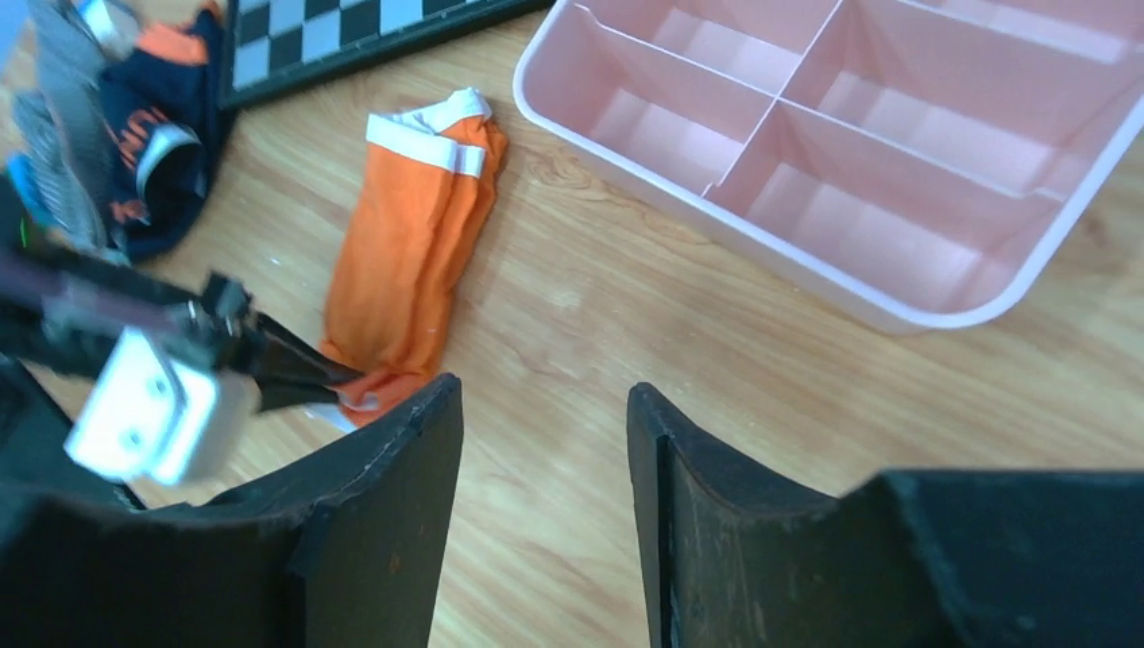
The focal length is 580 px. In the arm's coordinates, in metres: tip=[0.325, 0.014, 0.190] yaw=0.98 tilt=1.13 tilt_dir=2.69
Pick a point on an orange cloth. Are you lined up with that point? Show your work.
Orange cloth: at (439, 145)
Going straight down, the gripper lands at: (652, 424)
Error right in the image ~ -0.124 m
Error up in the image ~ 0.174 m
Image right, in the arm's axes = (cos(yaw), sin(yaw)) = (cos(0.98), sin(0.98)) = (0.557, 0.830)
Image up, in the arm's axes = (-sin(yaw), cos(yaw)) = (-0.830, 0.557)
Move = error right * image right + error up * image up = -0.124 * (0.557, 0.830) + 0.174 * (-0.830, 0.557) = (-0.213, -0.006) m
New position = tip + move = (0.325, 0.014) + (-0.213, -0.006) = (0.112, 0.008) m
Length of the move = sqrt((-0.213)**2 + (-0.006)**2) = 0.213 m
Lined up (within 0.02 m)? 0.213 >= 0.02, so no
